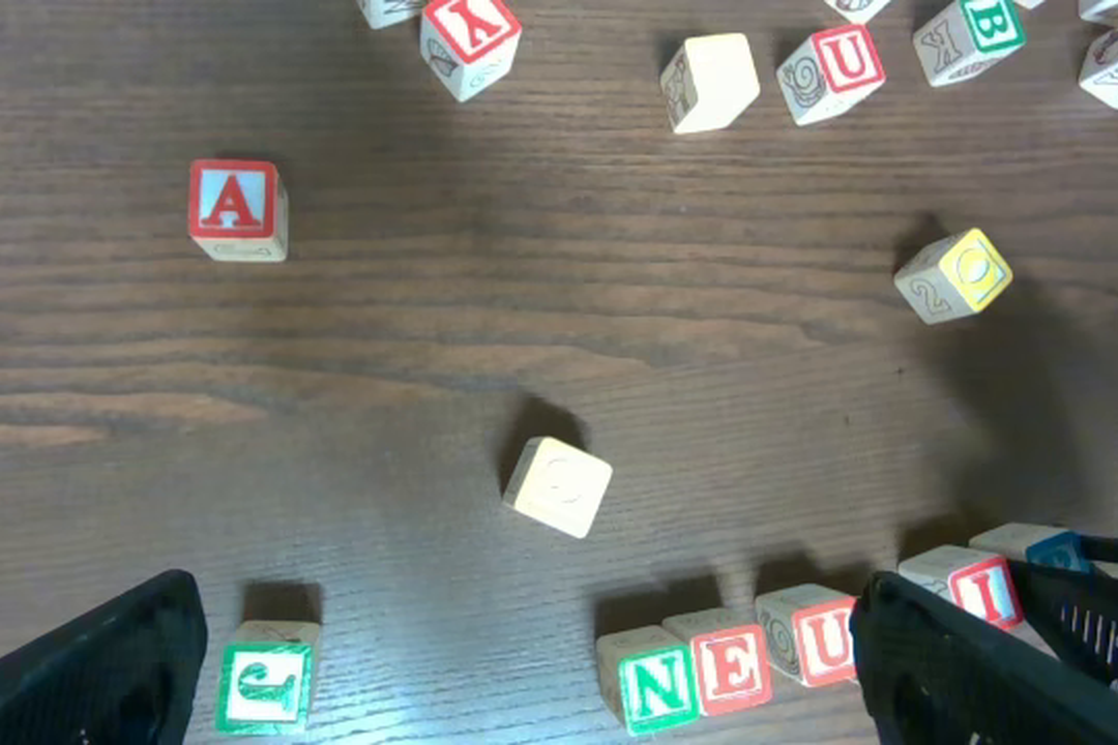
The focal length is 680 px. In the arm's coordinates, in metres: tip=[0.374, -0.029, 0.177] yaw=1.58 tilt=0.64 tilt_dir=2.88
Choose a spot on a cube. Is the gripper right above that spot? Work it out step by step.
Cube: pixel (237, 207)
Spot straight below the gripper: (430, 523)
Offset right in the image ≈ -0.074 m
Offset up in the image ≈ 0.114 m
Image right, in the arm's axes = (cos(yaw), sin(yaw)) = (cos(1.58), sin(1.58)) = (-0.009, 1.000)
Image up, in the arm's axes = (-sin(yaw), cos(yaw)) = (-1.000, -0.009)
Move = offset right · image right + offset up · image up = -0.074 · (-0.009, 1.000) + 0.114 · (-1.000, -0.009) = (-0.113, -0.075) m
Goal = tip + move = (0.374, -0.029) + (-0.113, -0.075) = (0.261, -0.104) m
Length of the move = √((-0.113)² + (-0.075)²) = 0.136 m
Lined up (within 0.02 m)? 0.136 ≥ 0.02, so no
